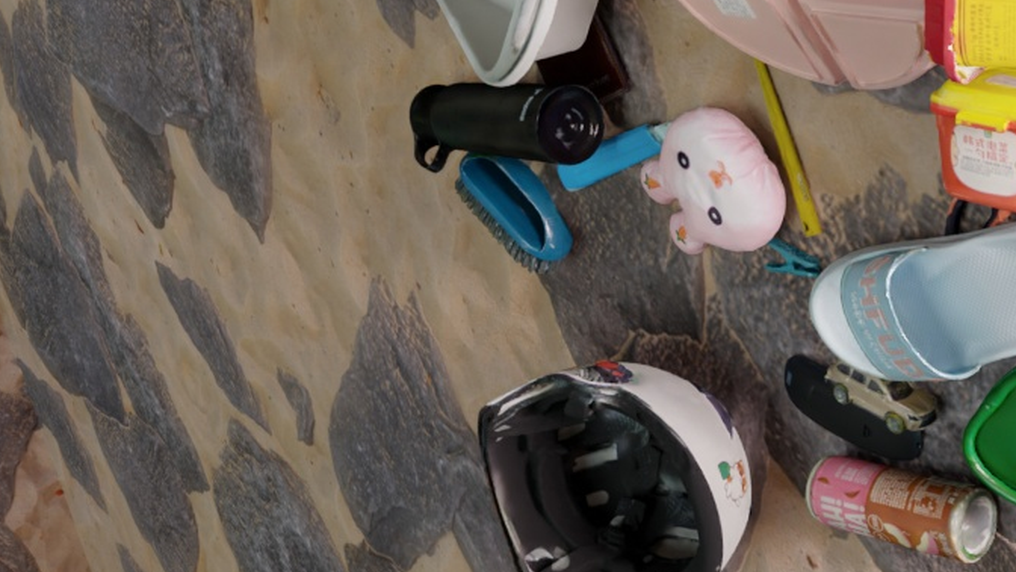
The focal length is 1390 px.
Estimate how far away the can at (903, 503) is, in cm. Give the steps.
Edge pixels: (806, 486), (997, 532)
True span parallel to the image plane ≈ 15.2 cm
Span in pixels = √((997 - 806)² + (532 - 486)²) = 196 px
Distance from the camera = focal length · true span / span in pixels = 1390 · 15.2 / 196 = 107.8 cm
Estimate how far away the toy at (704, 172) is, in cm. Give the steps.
Edge pixels: (699, 107), (698, 254)
True span parallel to the image plane ≈ 11.8 cm
Span in pixels = √((699 - 698)² + (254 - 107)²) = 147 px
Distance from the camera = focal length · true span / span in pixels = 1390 · 11.8 / 147 = 111.6 cm
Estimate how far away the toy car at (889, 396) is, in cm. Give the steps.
Edge pixels: (825, 379), (938, 413)
True span parallel to the image plane ≈ 9.0 cm
Span in pixels = √((938 - 825)² + (413 - 379)²) = 118 px
Distance from the camera = focal length · true span / span in pixels = 1390 · 9.0 / 118 = 106.0 cm
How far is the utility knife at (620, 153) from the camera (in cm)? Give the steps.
Edge pixels: (558, 177), (670, 126)
True span parallel to the image plane ≈ 10.5 cm
Span in pixels = √((670 - 558)² + (177 - 126)²) = 123 px
Distance from the camera = focal length · true span / span in pixels = 1390 · 10.5 / 123 = 118.7 cm
